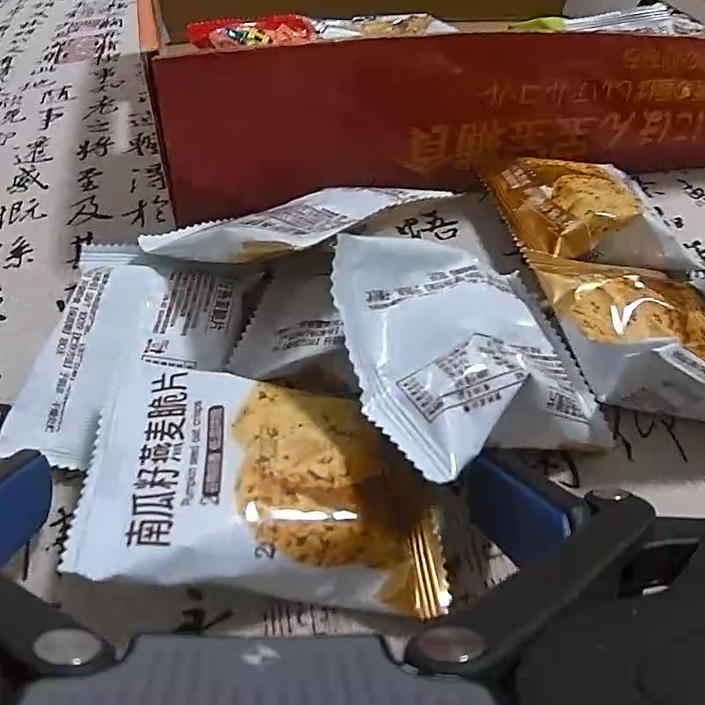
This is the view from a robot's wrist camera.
<question>Find the distance between the white crisp packet located at 454,360 and the camera.</question>
<answer>The camera sees the white crisp packet located at 454,360 at a depth of 14.2cm.</answer>
<question>What's the physical length of the small white packet located at 221,479?</question>
<answer>From one end to the other, the small white packet located at 221,479 is roughly 7.4cm.</answer>
